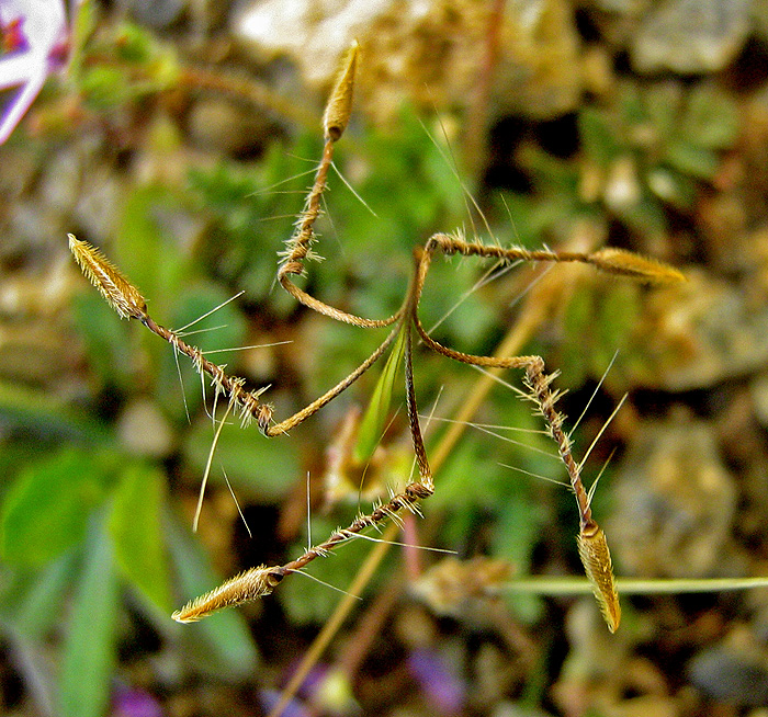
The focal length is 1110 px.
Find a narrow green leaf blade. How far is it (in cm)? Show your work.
Location: (142, 534)
Opposite edges: (132, 464), (160, 613)
Apparent span = √((160 - 132)² + (613 - 464)²) = 152 px
Physical span ≈ 1.3 cm
Distance = focal length × physical span / apparent span = 1110 × 1.3 / 152 = 9.5 cm
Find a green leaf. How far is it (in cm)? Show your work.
Location: (217, 625)
Opposite edges: (169, 520), (241, 676)
Apparent span = √((241 - 169)² + (676 - 520)²) = 172 px
Physical span ≈ 1.5 cm
Distance = focal length × physical span / apparent span = 1110 × 1.5 / 172 = 9.7 cm
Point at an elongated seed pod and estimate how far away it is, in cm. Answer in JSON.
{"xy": [600, 571], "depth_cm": 5.9}
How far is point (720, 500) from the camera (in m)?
0.091
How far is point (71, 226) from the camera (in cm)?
11.3
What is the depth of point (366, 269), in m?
0.100
